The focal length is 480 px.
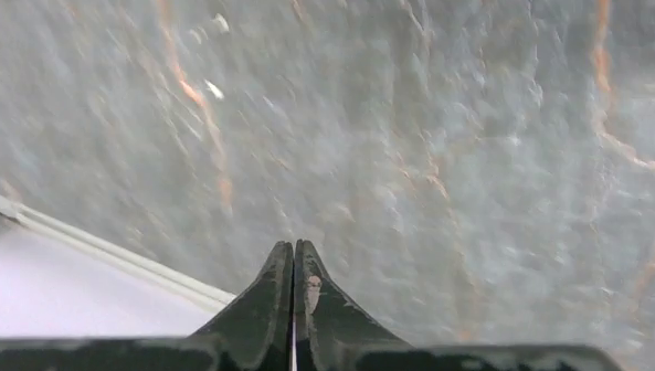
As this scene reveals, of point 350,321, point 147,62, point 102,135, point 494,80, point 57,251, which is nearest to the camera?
point 350,321

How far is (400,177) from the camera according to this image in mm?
314

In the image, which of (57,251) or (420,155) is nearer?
(420,155)

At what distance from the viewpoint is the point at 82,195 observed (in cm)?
45.2

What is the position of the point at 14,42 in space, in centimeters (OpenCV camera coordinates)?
(-27.4, -12.5, 40.2)

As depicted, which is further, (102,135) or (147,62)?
(102,135)

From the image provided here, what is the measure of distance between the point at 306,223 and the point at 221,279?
116 millimetres

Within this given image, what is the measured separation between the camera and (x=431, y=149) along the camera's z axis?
299 millimetres

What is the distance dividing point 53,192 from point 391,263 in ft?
1.150

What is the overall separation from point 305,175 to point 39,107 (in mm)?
270

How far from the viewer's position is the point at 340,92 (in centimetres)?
30.6

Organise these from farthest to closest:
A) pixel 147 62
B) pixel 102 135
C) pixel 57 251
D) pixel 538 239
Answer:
1. pixel 57 251
2. pixel 102 135
3. pixel 147 62
4. pixel 538 239

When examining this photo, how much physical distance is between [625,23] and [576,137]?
6.0 cm

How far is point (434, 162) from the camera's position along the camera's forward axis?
0.989ft

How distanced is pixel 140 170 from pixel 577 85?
330 millimetres

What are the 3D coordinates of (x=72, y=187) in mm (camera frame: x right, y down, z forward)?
(-250, 2, 453)

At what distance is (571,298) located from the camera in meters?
0.304

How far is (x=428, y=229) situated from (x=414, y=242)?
1.5cm

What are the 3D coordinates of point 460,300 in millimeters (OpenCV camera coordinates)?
(92, 80, 336)

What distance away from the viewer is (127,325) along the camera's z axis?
440 mm

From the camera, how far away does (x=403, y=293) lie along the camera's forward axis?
0.351 meters

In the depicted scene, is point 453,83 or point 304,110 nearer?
point 453,83

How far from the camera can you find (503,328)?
1.085 feet
